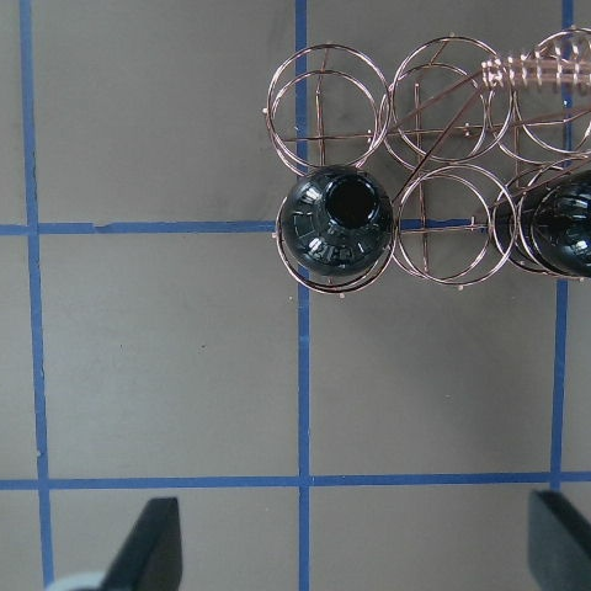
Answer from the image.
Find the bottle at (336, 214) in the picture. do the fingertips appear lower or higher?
lower
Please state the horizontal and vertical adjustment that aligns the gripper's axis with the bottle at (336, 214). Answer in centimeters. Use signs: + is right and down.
0.1, -8.6
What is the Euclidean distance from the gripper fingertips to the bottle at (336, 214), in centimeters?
14.1
